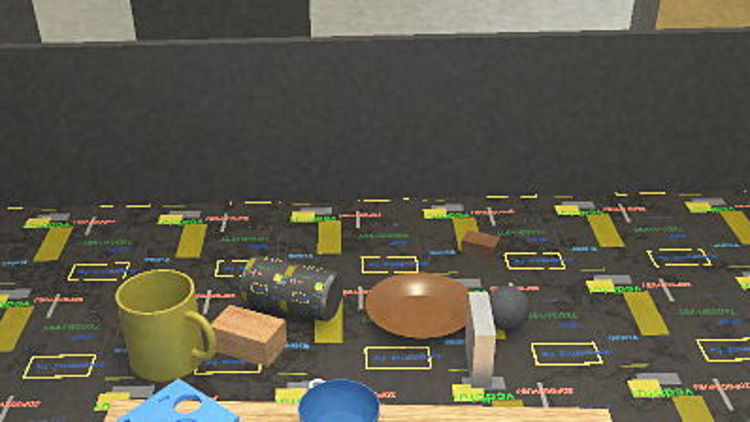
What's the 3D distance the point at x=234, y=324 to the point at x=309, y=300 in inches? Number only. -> 3.9
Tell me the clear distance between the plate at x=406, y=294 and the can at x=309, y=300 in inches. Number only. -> 1.3
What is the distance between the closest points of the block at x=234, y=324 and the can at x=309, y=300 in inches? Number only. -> 1.4
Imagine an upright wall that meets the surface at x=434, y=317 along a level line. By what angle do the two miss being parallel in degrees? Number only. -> 88
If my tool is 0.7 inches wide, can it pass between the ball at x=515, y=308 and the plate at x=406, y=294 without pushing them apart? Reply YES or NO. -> NO.
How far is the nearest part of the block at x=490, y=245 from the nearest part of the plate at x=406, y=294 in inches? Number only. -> 3.7
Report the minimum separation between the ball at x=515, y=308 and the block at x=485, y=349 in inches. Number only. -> 0.8
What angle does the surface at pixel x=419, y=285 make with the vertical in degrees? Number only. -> 64
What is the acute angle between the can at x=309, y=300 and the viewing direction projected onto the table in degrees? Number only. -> 70
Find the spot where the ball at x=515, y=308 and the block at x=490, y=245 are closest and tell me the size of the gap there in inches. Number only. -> 5.0
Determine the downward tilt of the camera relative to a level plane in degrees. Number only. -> 30
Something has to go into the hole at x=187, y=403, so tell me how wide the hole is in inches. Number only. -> 1.3
